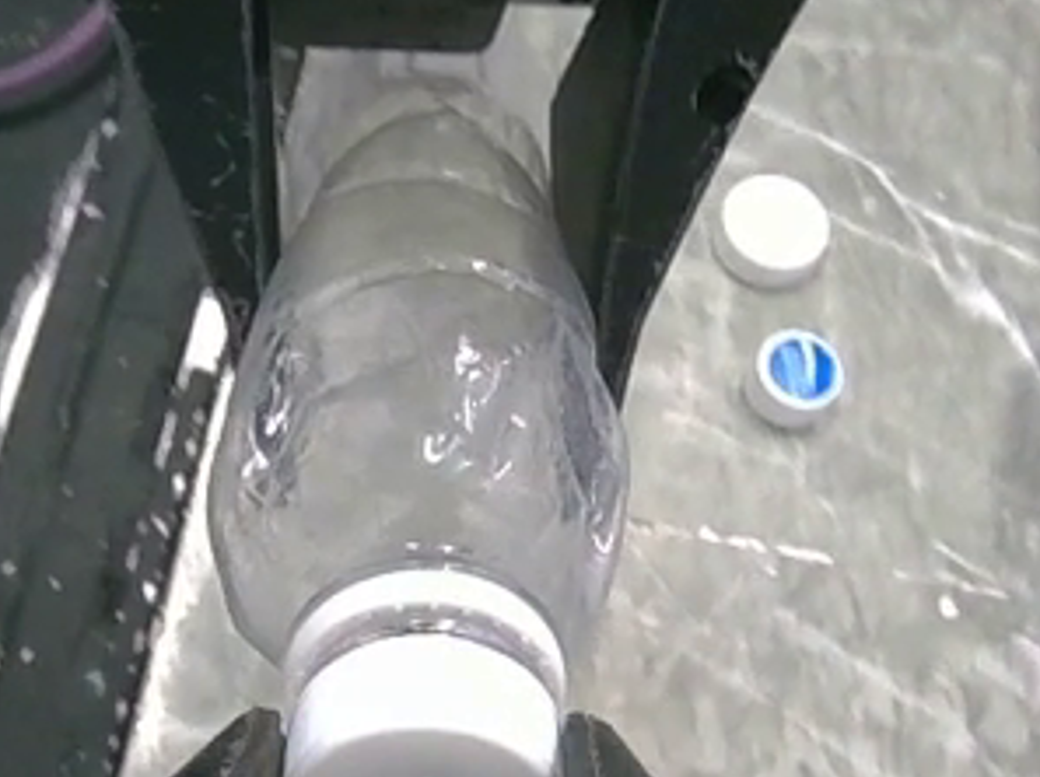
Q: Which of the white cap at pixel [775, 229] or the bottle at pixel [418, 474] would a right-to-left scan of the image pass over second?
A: The bottle.
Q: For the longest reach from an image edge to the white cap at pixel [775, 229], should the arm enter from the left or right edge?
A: Left.
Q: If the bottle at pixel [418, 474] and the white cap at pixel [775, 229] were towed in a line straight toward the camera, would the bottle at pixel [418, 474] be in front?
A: Yes.
